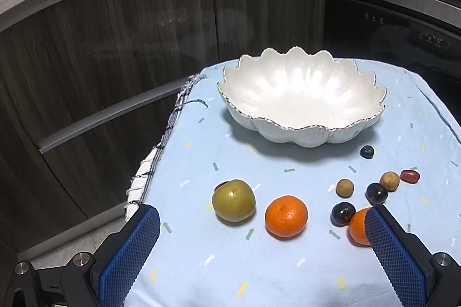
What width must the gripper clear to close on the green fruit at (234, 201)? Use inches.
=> 1.8
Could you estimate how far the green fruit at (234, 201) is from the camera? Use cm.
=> 25.8
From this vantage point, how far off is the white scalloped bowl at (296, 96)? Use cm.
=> 48.7
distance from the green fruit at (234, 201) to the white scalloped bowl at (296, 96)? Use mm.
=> 288
